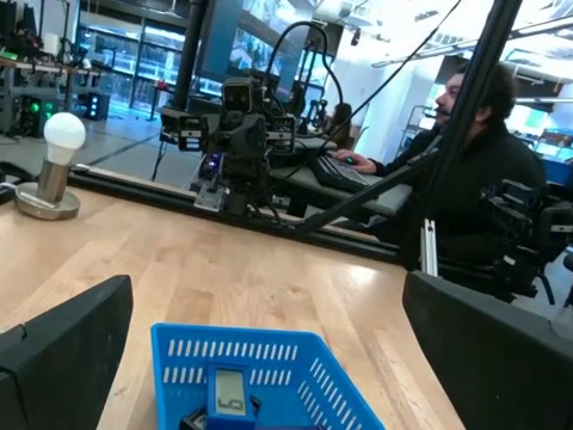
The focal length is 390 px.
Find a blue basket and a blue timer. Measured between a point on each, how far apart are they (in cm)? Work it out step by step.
Blue basket: pixel (303, 388), depth ≈ 34.4 cm
Blue timer: pixel (229, 404), depth ≈ 28.5 cm
Offset in the image plane ≈ 6.7 cm
Depth offset = 34.4 - 28.5 = 5.9 cm
Distance = √(offset in the image plane² + depth offset²) = √(6.7² + 5.9²) = 8.9 cm
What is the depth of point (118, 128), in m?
5.155
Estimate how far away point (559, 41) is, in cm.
418.3
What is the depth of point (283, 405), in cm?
33.3
